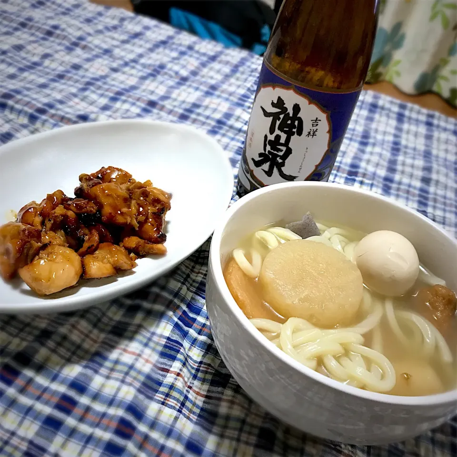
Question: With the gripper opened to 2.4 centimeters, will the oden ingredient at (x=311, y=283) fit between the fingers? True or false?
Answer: False.

